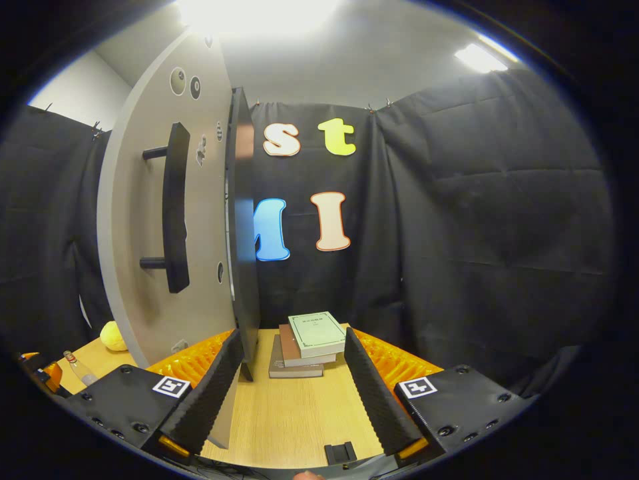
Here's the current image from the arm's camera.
> How much distance lies between point (401, 359) and point (353, 196), point to point? Give it in centimetres. Tell me briefly.
Close to 93.4 cm.
> From where this photo was taken, how far away is point (401, 359)? Give it in centimetres. Tell me briefly.
Approximately 9.4 cm.
> Roughly how far is point (458, 190) from point (366, 341) in the actual scene? Give it in centimetres. Tell me briefly.
About 75.1 cm.
> What distance separates point (458, 190) from the camera? Give it in centimetres. Tell me briefly.
Depth: 63.0 cm.
> From the camera, how far is point (353, 196)? Give it in centimetres. Tell me briefly.
Roughly 96.9 cm from the viewpoint.
> How far off is point (265, 153) from whoever took this picture? Give it in centimetres. Tell me briefly.
Estimated at 85.8 cm.
